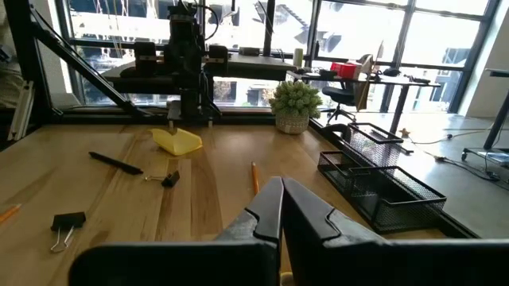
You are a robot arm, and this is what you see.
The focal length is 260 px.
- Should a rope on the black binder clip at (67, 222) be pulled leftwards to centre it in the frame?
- No.
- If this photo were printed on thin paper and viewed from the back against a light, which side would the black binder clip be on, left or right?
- Right.
